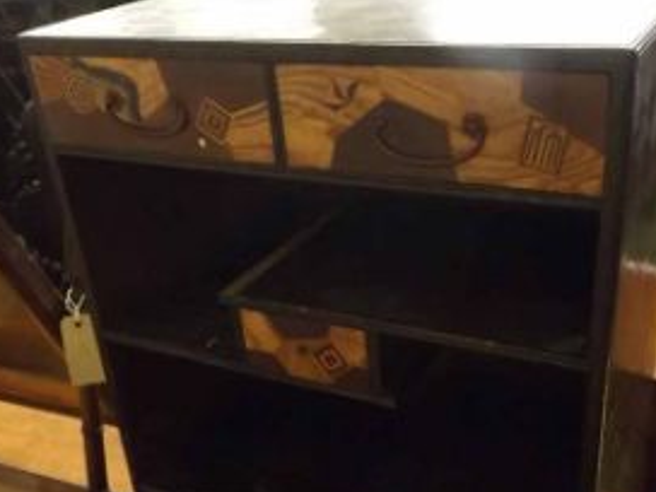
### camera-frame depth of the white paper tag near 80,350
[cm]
approx. 95.2 cm

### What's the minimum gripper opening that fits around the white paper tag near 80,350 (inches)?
approx. 1.1 in

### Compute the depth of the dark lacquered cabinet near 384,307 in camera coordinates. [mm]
approx. 742 mm

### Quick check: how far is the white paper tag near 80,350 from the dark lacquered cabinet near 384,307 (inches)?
approx. 12.7 in

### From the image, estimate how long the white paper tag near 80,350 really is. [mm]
approx. 59 mm

